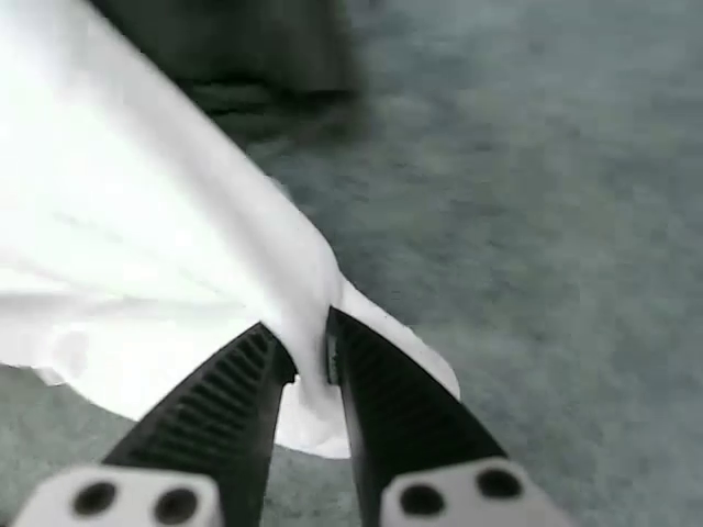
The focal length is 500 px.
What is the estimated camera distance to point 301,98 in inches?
7.34

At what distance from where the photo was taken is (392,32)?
0.177m

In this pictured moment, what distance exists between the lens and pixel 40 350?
0.190m

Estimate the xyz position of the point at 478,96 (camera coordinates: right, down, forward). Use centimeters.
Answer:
(4.9, -6.0, 18.5)

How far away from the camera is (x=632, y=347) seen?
8.96 inches

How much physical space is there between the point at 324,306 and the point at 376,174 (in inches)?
3.24

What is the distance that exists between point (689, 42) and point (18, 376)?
315mm

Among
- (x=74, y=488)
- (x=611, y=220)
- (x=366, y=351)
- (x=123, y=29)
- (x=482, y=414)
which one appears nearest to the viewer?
(x=74, y=488)

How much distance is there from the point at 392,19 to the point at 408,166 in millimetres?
53

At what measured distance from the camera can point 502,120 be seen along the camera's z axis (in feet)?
0.619

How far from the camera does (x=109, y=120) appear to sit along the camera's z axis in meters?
0.123

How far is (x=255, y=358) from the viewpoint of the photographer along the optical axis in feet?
0.366

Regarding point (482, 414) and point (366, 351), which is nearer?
point (366, 351)

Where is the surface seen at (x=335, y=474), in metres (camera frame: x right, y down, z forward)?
(-0.005, 0.111, 0.255)

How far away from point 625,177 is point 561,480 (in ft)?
0.520

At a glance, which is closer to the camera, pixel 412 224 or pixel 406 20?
pixel 406 20

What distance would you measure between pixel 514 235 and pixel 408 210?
46 mm

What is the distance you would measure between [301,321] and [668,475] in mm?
242

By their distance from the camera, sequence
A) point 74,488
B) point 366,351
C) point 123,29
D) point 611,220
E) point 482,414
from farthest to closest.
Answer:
point 482,414 > point 611,220 > point 123,29 > point 366,351 > point 74,488

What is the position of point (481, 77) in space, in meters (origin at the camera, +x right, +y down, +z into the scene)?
(0.050, -0.065, 0.183)

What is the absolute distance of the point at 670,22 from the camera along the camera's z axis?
0.575 ft

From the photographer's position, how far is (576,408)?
241mm

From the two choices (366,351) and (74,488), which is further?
(366,351)
